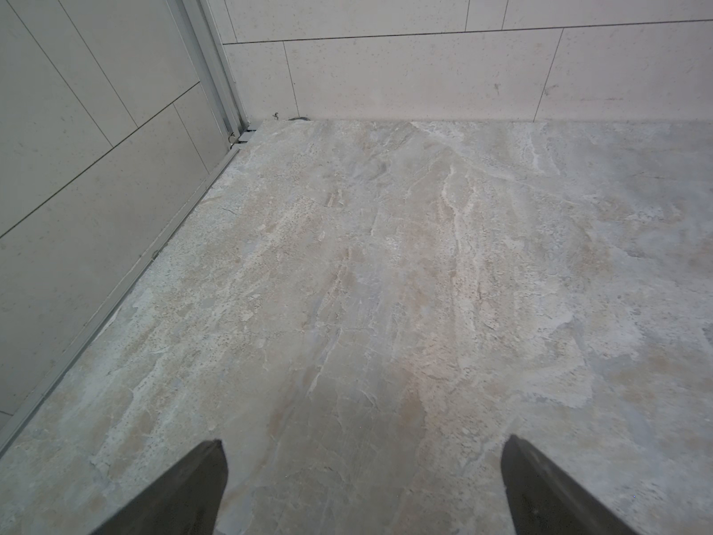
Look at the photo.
Input: Please tell me whether point 337,104 or point 154,452 is farther from the camera.
Output: point 337,104
Input: Please tell me whether point 658,234 or point 506,105 is farther from the camera.
Output: point 506,105
Input: Please tell me whether point 57,422 or point 143,204 is farther from the camera.
Output: point 143,204
Input: the depth at point 187,408? [centimeters]
Output: 17.0
Input: Compute the norm of the vector from point 337,104 to point 506,105. [centimeters]
Output: 20.5
Input: Could you tell me how far apart point 143,204 and point 658,234 really are? [centimeters]
Output: 42.4
